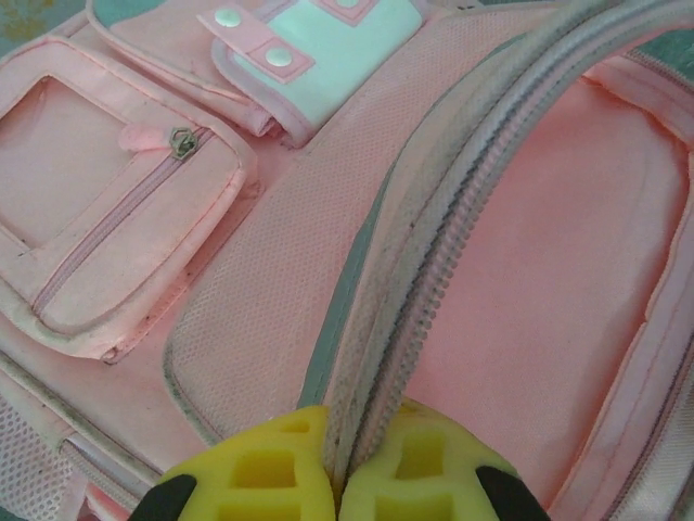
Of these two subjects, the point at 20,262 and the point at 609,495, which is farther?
the point at 20,262

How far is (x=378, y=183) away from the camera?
0.170 m

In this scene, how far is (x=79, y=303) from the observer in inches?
6.21

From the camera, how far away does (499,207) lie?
6.67 inches

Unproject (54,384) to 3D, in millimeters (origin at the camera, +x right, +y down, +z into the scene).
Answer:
(-108, 46, 158)

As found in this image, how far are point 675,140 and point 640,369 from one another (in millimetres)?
101

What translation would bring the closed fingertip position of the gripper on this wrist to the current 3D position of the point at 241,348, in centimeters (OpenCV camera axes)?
(-3.6, -0.5, 5.3)

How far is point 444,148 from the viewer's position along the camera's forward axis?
2.75 inches

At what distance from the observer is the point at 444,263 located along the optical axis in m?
0.068

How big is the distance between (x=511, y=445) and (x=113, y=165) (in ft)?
0.626

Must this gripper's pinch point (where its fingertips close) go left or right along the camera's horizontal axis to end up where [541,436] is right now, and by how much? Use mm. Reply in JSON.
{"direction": "right", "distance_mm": 65}

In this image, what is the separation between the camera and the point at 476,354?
151 millimetres

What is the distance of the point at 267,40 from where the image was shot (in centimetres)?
20.1

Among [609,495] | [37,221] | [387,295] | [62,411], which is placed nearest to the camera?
[387,295]

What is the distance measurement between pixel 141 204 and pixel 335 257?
0.083 metres

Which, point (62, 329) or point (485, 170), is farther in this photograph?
point (62, 329)

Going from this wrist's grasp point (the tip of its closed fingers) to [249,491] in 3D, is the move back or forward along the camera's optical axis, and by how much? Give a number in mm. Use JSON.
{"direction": "back", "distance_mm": 34}

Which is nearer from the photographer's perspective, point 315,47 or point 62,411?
point 62,411

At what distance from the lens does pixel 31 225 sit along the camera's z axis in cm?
17.7

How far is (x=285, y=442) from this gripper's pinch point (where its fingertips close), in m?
0.024

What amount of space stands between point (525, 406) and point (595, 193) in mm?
90

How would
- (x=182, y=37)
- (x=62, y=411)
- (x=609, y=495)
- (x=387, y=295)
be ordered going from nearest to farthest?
(x=387, y=295)
(x=609, y=495)
(x=62, y=411)
(x=182, y=37)

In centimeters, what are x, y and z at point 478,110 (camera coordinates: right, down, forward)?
(2.3, -2.5, 7.1)

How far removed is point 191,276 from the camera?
17.0 cm

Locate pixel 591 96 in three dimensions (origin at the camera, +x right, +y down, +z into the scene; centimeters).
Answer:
(11.1, -7.3, 18.7)

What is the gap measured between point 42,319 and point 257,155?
0.104m
